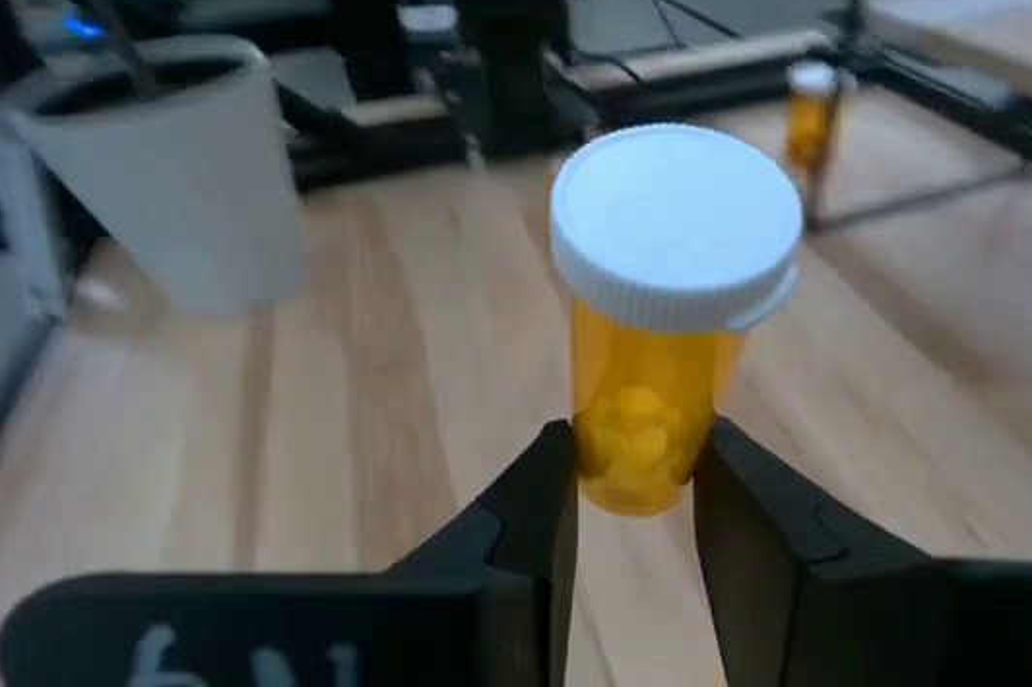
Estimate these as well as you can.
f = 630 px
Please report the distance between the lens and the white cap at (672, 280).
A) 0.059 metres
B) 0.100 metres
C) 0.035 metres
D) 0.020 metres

A)

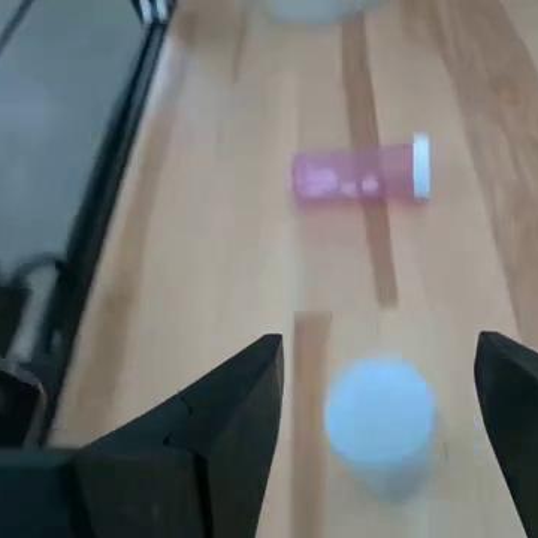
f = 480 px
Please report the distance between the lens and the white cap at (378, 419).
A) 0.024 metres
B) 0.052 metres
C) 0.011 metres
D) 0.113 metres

D)

